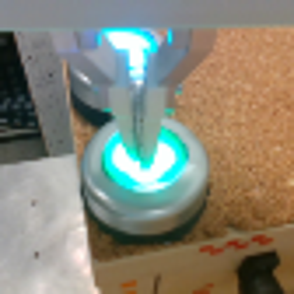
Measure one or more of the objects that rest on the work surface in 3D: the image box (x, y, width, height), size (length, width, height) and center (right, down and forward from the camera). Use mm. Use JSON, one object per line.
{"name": "silver round push light", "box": [80, 119, 130, 115], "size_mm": [66, 56, 39], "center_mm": [-1, 20, 201]}

